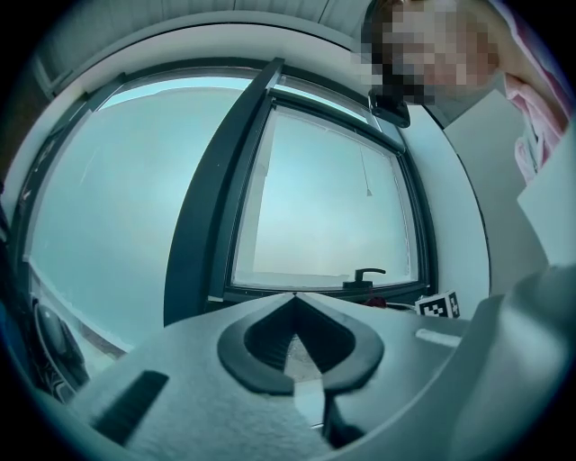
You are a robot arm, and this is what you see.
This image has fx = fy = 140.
What is the distance between the camera and the surface at <381, 267>? No need to be exact.
=> Approx. 48 cm
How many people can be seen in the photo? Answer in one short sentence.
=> There is one person in view.
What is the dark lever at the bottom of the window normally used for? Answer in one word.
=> Opening
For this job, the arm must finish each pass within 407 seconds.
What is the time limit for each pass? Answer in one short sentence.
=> The time limit for each pass is 407 seconds.
which one closer to camera, the handle at pixel <358, 274> or the surface at <310, 170>?
=> The handle at pixel <358, 274>
Is the surface at <252, 212> more distant from the camera than 80 cm? True or false?
=> False
In this picture, how far from the camera is the surface at <214, 219>? No need to be exact.
=> Approx. 27 cm
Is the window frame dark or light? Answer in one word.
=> Dark
